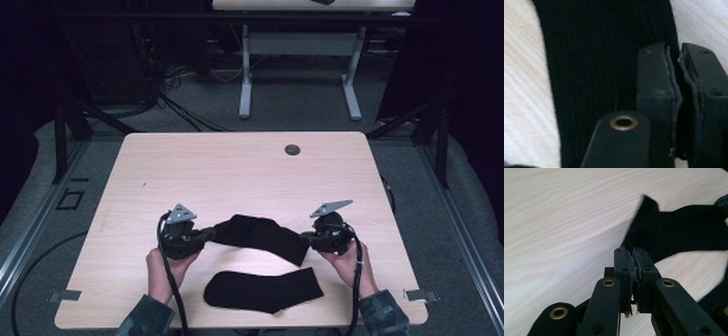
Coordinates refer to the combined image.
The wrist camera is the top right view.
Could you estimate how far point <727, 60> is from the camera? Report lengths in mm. 144 mm.
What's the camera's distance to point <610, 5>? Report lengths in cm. 15.4 cm.
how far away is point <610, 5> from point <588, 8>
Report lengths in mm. 12 mm.
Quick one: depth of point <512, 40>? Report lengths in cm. 16.9 cm.
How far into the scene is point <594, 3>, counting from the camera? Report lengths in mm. 159 mm.
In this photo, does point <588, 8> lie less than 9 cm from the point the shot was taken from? No.
